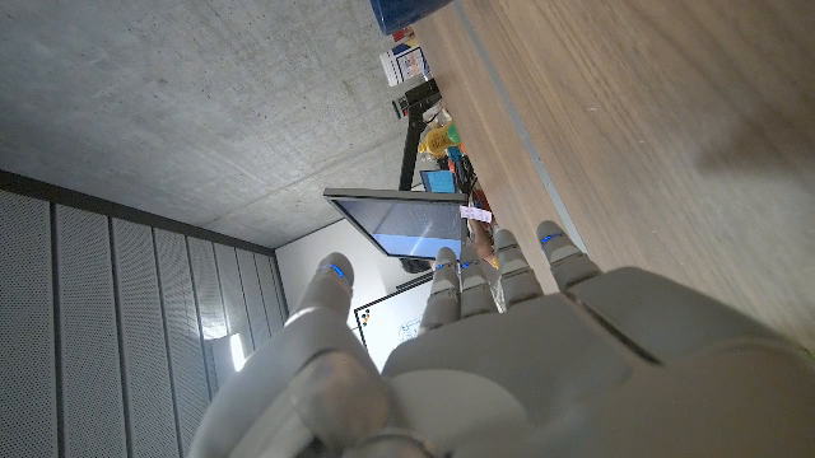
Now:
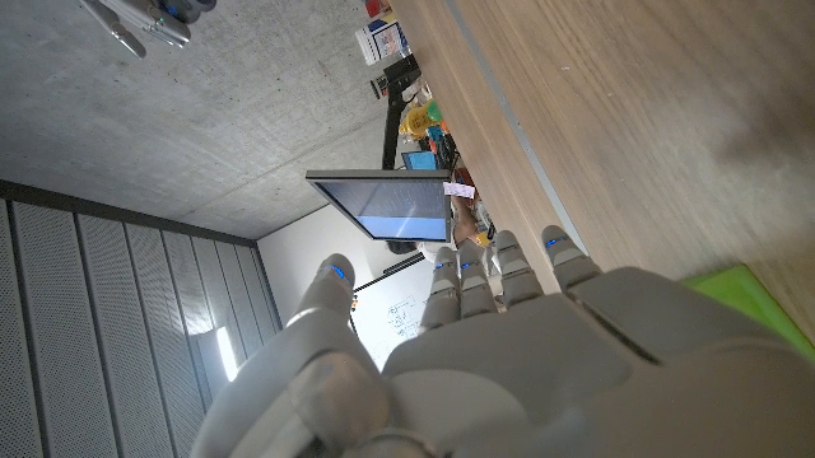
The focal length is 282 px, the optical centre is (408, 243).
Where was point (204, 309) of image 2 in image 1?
[220, 315]
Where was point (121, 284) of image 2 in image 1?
[145, 286]
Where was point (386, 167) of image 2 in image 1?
[404, 184]
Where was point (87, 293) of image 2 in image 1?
[113, 293]
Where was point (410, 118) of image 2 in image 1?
[430, 138]
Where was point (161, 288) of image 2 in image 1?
[181, 292]
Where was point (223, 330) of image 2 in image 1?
[237, 336]
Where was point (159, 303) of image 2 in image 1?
[179, 307]
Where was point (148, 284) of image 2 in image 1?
[169, 287]
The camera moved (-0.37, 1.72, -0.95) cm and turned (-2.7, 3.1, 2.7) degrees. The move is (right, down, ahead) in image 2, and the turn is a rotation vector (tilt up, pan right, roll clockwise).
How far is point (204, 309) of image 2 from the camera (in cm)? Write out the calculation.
In image 1: (220, 315)
Lens distortion: small
Corrected for the turn = (220, 315) rotated by (2.7, -3.1, -2.7) degrees = (203, 313)
Disparity in y = 313 − 309 = 4 px, too small to triangulate
Depth ≈ 180.7 cm
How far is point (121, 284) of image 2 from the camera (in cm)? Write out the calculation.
In image 1: (145, 286)
Lens distortion: small
Corrected for the turn = (145, 286) rotated by (2.7, -3.1, -2.7) degrees = (119, 288)
Disparity in y = 288 − 284 = 4 px, too small to triangulate
Depth ≈ 140.8 cm
